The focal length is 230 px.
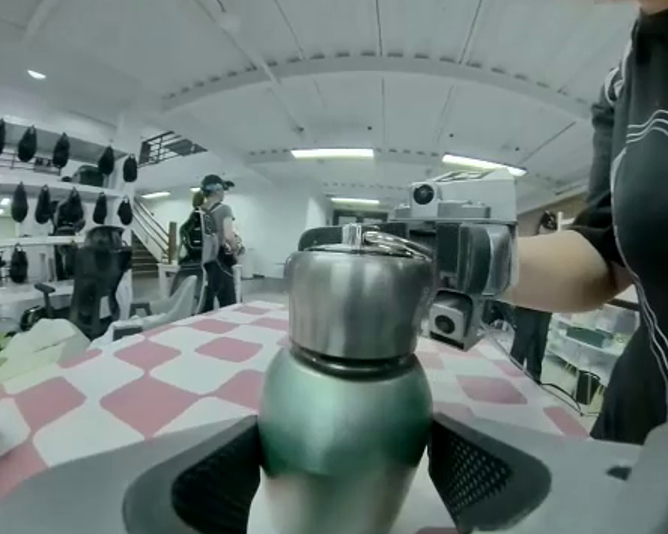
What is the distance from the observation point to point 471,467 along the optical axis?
0.06 meters

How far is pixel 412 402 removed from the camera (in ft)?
0.24

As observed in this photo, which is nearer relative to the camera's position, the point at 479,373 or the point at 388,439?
the point at 388,439

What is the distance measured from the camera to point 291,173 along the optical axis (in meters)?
4.97

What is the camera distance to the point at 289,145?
3.89 meters

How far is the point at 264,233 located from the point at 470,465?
17.799 ft

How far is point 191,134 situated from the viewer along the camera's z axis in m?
3.00

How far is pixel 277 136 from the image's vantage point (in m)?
3.57

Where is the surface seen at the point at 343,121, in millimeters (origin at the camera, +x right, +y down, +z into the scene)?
(125, -2082, 3039)

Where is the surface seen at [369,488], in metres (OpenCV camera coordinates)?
(0.013, 0.085, 0.062)

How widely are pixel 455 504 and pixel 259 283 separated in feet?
18.05

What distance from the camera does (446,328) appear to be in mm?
164

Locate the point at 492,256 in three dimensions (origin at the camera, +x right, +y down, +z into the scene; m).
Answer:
(0.101, -0.010, 0.129)

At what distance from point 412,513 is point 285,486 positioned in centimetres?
8.0

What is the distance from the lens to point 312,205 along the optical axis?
5.10m

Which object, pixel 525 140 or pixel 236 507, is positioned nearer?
pixel 236 507

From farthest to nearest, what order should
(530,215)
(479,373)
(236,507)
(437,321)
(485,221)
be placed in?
(530,215) > (479,373) > (437,321) > (485,221) > (236,507)

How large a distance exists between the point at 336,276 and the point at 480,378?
11.68 inches

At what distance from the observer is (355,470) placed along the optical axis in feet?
0.20

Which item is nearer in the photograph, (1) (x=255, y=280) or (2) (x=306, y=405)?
(2) (x=306, y=405)

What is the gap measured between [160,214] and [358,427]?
23.102 feet

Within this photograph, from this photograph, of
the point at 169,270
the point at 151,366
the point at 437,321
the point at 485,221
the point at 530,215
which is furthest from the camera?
the point at 530,215

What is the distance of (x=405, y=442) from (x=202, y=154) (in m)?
5.53
